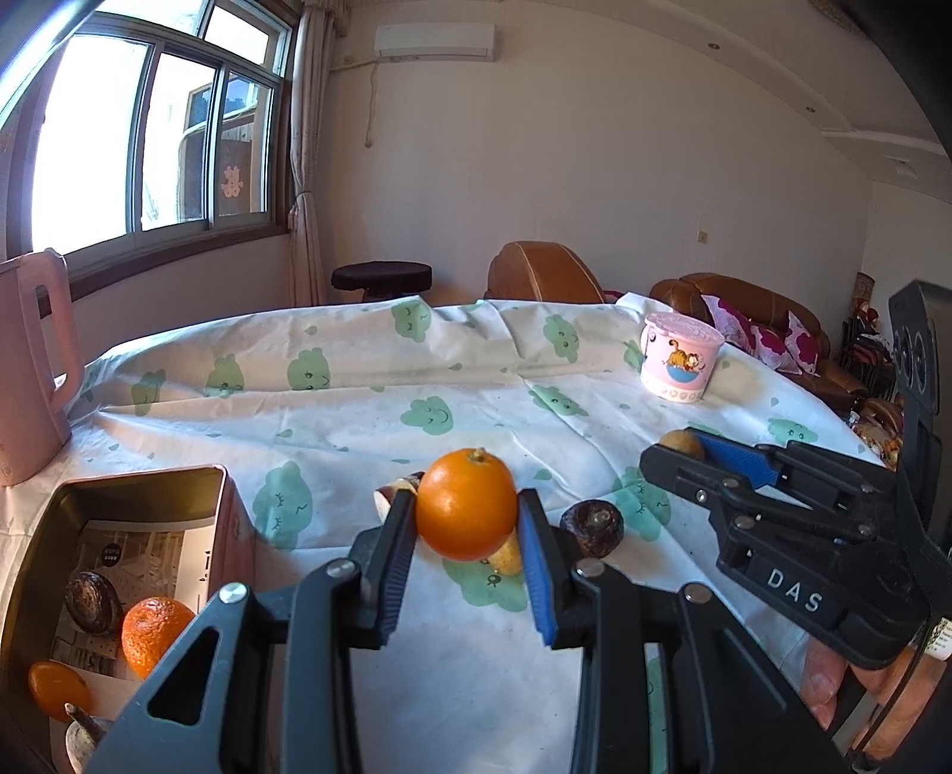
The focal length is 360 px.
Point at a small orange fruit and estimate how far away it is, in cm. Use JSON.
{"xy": [467, 501], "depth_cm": 10.6}
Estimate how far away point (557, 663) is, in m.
0.132
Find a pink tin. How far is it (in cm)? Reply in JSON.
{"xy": [679, 345], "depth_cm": 34.2}
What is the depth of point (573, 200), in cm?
207.9
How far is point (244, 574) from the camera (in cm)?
14.3
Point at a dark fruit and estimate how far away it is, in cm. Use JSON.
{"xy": [596, 525], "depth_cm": 18.5}
